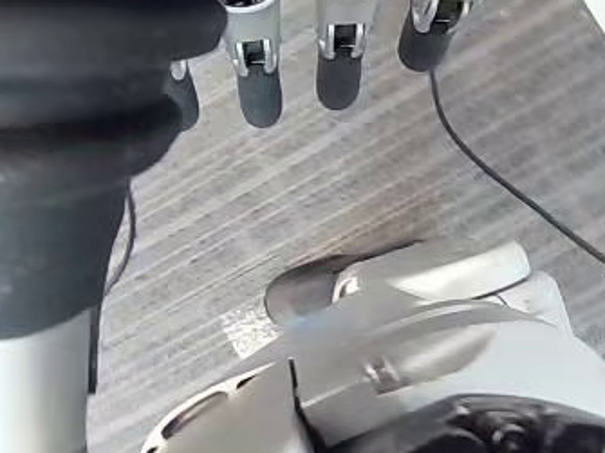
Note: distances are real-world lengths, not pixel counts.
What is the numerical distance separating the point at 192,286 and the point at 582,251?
422mm

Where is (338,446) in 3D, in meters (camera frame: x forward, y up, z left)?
(0.106, -0.042, -0.007)

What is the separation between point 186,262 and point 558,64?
1.498 ft

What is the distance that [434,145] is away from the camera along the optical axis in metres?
0.643

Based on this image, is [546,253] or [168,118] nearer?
[168,118]

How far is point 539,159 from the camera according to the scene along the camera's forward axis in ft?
2.085

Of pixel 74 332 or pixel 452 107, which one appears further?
pixel 452 107

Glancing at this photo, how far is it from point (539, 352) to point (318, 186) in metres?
0.435

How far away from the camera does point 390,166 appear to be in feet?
2.110

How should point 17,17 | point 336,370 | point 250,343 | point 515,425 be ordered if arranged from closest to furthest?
point 17,17 → point 515,425 → point 336,370 → point 250,343

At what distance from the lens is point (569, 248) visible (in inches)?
25.13

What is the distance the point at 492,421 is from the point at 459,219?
1.766 ft

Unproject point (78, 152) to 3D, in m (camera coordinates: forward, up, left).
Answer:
(0.044, 0.006, 0.019)

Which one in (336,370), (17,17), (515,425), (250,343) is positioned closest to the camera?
(17,17)

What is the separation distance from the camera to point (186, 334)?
25.08 inches

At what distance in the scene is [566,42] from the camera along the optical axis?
641 millimetres

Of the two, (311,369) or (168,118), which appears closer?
(168,118)

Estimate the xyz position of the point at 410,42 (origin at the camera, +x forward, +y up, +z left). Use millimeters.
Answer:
(193, 61, -35)

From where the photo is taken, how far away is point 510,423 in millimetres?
119

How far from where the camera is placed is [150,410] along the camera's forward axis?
2.075 feet

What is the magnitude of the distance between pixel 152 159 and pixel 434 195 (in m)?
0.611

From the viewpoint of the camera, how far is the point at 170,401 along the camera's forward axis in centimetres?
63.4

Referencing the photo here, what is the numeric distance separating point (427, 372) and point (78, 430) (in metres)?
0.100
